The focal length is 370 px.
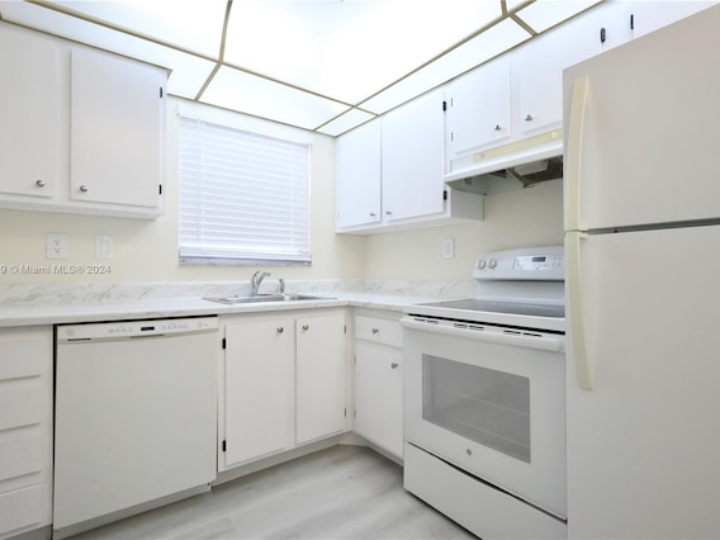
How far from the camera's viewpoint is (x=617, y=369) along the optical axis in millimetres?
1025

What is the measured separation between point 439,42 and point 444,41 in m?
0.02

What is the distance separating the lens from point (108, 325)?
1530 millimetres

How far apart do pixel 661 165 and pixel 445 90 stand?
4.57 ft

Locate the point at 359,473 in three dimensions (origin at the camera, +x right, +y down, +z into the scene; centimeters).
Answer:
(-1, 112, 203)

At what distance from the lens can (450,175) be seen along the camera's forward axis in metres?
1.92

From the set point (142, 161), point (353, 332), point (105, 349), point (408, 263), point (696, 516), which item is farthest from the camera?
point (408, 263)

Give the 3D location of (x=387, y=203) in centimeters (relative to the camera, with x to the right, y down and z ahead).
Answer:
(18, -45, 247)

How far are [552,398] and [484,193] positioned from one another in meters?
1.29

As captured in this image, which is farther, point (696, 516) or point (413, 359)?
point (413, 359)

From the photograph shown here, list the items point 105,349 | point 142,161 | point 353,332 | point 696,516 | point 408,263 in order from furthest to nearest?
1. point 408,263
2. point 353,332
3. point 142,161
4. point 105,349
5. point 696,516

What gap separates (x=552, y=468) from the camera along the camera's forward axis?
128 centimetres

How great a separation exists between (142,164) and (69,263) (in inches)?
25.9

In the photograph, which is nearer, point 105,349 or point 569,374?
point 569,374

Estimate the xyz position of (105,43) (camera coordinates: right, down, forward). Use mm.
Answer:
(-1223, -1088, 1745)

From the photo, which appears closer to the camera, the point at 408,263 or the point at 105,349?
the point at 105,349

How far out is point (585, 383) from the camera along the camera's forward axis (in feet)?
3.54

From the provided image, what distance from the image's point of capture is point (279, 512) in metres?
1.69

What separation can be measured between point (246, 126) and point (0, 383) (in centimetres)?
194

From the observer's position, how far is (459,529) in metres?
1.59

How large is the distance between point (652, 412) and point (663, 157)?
2.15 feet

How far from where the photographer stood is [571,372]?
113cm

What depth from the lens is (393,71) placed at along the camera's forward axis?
1.99m
